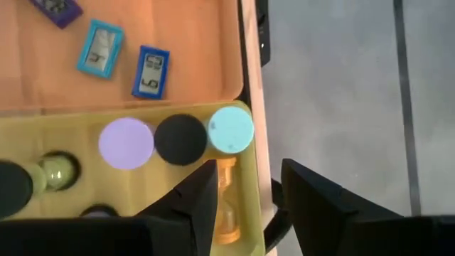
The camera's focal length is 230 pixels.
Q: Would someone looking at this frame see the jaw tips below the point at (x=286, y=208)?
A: No.
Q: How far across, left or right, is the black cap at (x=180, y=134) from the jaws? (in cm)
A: Lining my fingers up with the black cap at (x=180, y=134) takes a sideways move of 5.5cm left.
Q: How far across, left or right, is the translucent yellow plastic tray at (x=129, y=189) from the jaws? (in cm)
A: Lining my fingers up with the translucent yellow plastic tray at (x=129, y=189) takes a sideways move of 13.8cm left.
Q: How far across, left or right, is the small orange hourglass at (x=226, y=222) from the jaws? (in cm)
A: Lining my fingers up with the small orange hourglass at (x=226, y=222) takes a sideways move of 1.7cm left.
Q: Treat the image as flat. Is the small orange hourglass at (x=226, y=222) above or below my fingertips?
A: In the image, the small orange hourglass at (x=226, y=222) is below the fingertips.
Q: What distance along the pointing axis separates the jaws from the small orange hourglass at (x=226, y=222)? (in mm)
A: In the gripper's forward direction, the gap from the tips to the small orange hourglass at (x=226, y=222) measures 119mm.
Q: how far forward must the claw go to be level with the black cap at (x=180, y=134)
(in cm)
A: In the pointing direction, the distance still to close between the jaws and the black cap at (x=180, y=134) is 9.1cm.
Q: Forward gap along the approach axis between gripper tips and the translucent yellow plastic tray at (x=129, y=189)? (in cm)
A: Counting only the direction the gripper points, the translucent yellow plastic tray at (x=129, y=189) is ahead of the jaw tips by 14.3cm.
